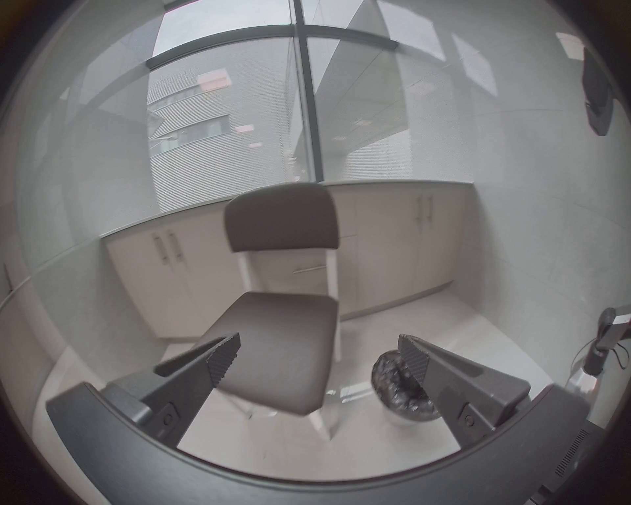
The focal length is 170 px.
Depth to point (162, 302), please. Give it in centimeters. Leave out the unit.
66.8
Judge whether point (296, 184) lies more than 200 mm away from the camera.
yes
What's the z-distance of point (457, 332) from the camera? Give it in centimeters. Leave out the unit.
74.6
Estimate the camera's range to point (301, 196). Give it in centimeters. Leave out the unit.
46.6
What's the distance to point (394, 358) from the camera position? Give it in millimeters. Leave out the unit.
476
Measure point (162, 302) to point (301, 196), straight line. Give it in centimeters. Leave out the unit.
87.8
